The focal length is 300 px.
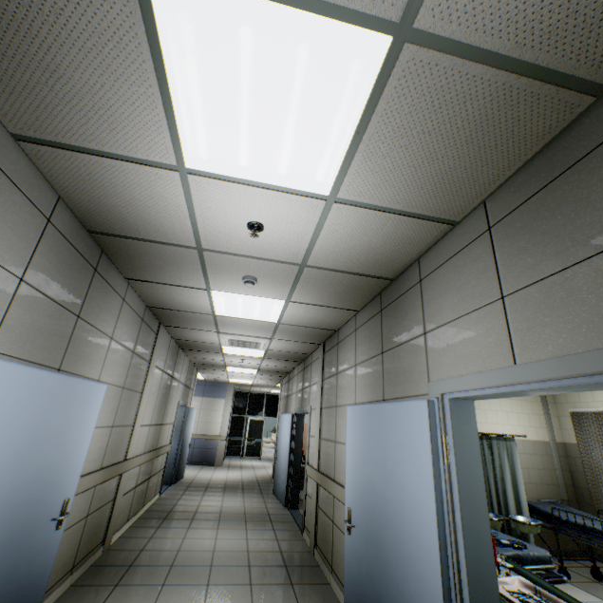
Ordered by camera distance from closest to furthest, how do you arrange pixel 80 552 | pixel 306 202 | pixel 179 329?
pixel 306 202 < pixel 80 552 < pixel 179 329

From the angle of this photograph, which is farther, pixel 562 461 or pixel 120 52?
pixel 562 461

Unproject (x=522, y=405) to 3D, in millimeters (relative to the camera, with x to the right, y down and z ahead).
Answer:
(4519, 2135, 6197)

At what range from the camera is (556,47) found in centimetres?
122

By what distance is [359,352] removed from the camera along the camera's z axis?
13.0 feet

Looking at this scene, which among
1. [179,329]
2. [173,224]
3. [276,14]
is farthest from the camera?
[179,329]

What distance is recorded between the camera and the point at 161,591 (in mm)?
3360

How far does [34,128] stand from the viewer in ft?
5.77

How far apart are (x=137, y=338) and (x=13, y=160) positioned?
9.58 ft

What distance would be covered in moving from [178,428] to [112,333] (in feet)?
20.9

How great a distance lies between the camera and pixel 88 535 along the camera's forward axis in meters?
3.67

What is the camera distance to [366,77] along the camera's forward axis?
54.1 inches

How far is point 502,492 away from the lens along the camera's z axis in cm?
483

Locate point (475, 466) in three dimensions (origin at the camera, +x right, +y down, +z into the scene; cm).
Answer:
(115, 109, 200)

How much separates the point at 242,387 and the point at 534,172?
1503 centimetres

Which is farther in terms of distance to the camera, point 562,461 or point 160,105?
point 562,461

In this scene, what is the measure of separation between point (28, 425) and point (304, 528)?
4.95 metres

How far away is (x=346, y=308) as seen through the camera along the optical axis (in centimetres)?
404

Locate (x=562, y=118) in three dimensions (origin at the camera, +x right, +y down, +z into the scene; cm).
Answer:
(127, -89, 148)

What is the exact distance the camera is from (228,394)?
13.3m

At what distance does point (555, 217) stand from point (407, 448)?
1.81 meters

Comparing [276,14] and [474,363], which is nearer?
[276,14]

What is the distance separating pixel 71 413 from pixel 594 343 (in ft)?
11.6
